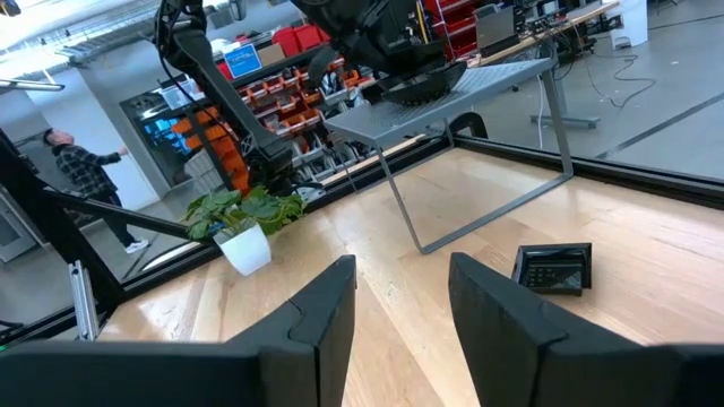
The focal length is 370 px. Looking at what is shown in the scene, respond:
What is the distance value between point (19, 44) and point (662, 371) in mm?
5291

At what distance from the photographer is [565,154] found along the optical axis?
0.469 m

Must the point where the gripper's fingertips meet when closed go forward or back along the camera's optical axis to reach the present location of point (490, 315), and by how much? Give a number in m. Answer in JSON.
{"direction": "back", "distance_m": 0.032}

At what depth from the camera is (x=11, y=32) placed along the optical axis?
136.80 inches

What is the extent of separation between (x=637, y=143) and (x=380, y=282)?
8.256 ft

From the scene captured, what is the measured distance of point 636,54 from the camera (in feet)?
12.103

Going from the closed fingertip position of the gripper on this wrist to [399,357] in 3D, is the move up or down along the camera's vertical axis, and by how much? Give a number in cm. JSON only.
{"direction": "down", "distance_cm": 11.2}

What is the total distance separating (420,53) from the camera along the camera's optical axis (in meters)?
0.462

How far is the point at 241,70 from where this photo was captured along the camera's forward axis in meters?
2.089

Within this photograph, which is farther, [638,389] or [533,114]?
[533,114]

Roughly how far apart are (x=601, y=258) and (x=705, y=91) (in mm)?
3183

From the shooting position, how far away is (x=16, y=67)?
12.741 ft

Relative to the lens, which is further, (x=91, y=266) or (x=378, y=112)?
(x=91, y=266)

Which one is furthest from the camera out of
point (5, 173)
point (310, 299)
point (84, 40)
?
point (84, 40)

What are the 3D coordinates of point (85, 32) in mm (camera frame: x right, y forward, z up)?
(-3072, 3994, 1921)

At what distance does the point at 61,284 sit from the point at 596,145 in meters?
4.822

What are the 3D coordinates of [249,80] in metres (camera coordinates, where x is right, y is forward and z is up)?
(-0.670, 2.136, 0.735)

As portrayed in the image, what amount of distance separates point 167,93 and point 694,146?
3.258m

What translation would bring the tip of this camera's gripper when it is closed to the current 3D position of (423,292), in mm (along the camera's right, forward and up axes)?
(52, 272, -71)

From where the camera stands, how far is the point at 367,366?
0.319 meters

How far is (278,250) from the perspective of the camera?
631 millimetres

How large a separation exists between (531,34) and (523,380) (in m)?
2.978

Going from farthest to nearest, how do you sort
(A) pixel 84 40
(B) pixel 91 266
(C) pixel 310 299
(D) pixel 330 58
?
(A) pixel 84 40 → (B) pixel 91 266 → (D) pixel 330 58 → (C) pixel 310 299

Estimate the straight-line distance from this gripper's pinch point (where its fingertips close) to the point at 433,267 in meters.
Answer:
0.318

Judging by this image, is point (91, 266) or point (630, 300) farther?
point (91, 266)

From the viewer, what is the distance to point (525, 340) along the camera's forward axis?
2.50 inches

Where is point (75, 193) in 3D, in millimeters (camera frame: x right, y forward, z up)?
(-496, 622, 21)
